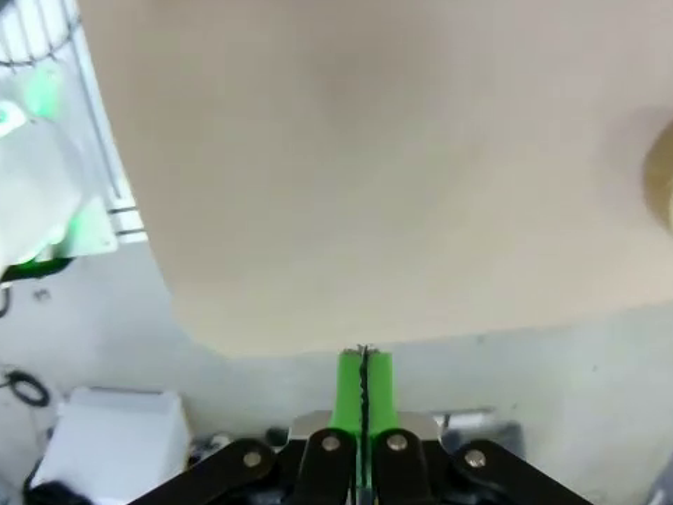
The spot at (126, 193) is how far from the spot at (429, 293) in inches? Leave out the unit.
14.2
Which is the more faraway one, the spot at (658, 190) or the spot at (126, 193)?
spot at (126, 193)
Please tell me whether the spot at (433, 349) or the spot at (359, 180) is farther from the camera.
spot at (433, 349)
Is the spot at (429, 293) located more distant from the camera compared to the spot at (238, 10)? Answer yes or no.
Yes.
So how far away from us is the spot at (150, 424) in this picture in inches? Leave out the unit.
66.9
